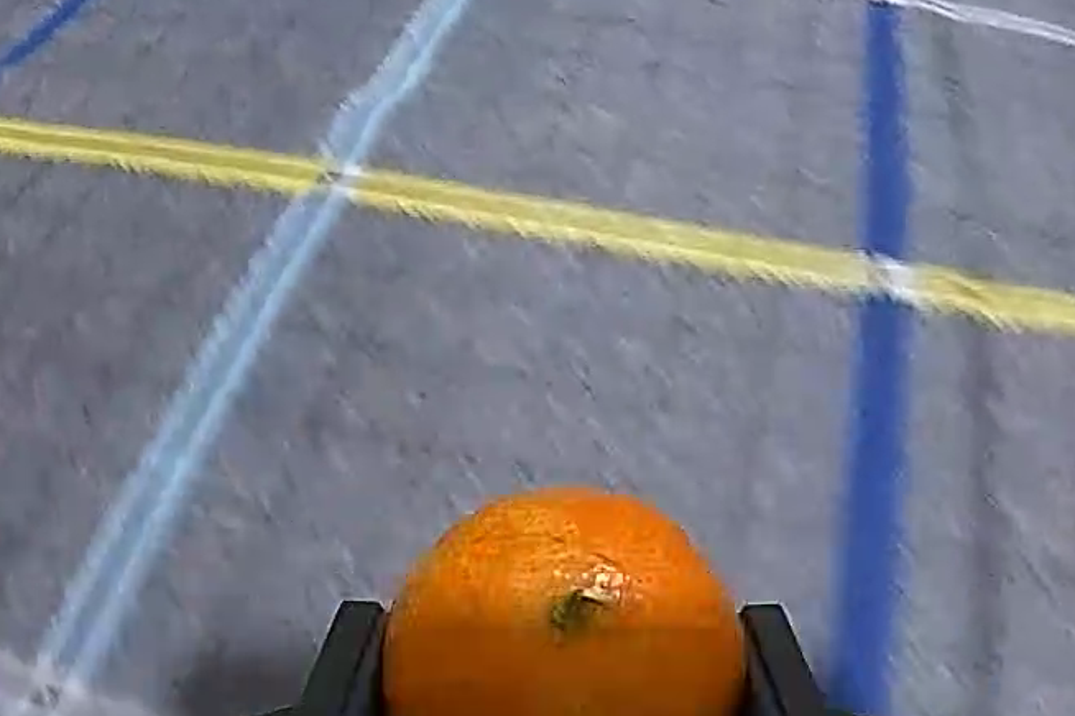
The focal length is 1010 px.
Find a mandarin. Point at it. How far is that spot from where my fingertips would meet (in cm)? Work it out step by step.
Where the fingertips would meet: pixel (564, 651), depth ≈ 12.9 cm
Mandarin: pixel (566, 660), depth ≈ 9.6 cm
Ahead = object depth - fingertip depth = 9.6 - 12.9 = -3.3 cm
Right of the fingertips ≈ 0.0 cm
Down from the fingertips ≈ -0.8 cm
Straight-line distance = sqrt(ahead^2 + right^2 + down^2) = sqrt((-3.3)^2 + 0.0^2 + (-0.8)^2) = 3.4 cm
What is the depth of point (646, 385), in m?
0.16
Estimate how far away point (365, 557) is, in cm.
13.8
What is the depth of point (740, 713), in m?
0.10
